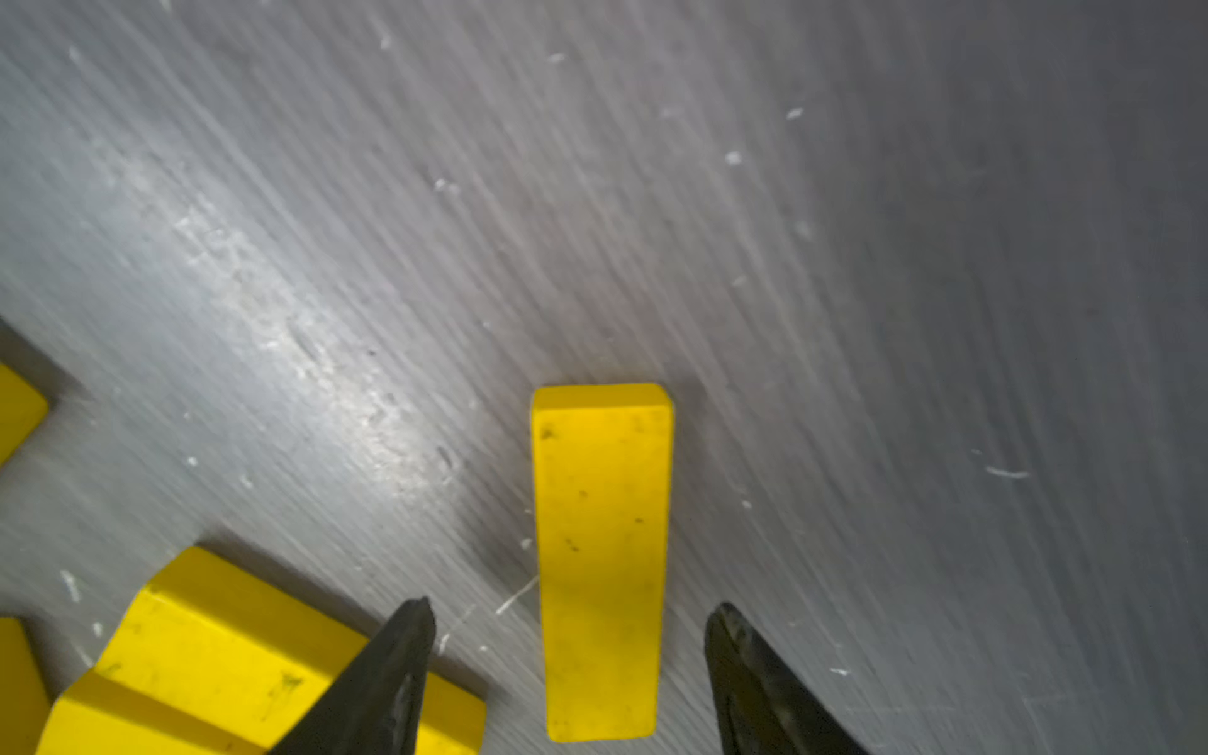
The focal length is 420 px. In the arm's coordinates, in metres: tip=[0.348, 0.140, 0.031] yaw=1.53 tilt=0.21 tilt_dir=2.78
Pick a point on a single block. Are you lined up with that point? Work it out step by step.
Single block: pixel (600, 555)
Where the gripper would land: (590, 611)
Error right in the picture ≈ 0.001 m
Error up in the picture ≈ 0.015 m
Picture right, in the arm's axes = (cos(yaw), sin(yaw)) = (cos(1.53), sin(1.53)) = (0.041, 0.999)
Picture up, in the arm's axes = (-sin(yaw), cos(yaw)) = (-0.999, 0.041)
Move = error right × picture right + error up × picture up = 0.001 × (0.041, 0.999) + 0.015 × (-0.999, 0.041) = (-0.015, 0.002) m
Target = tip + move = (0.348, 0.140) + (-0.015, 0.002) = (0.333, 0.142) m
Length of the move = √((-0.015)² + 0.002²) = 0.015 m
Lined up (within 0.02 m)? 0.015 < 0.02, so yes
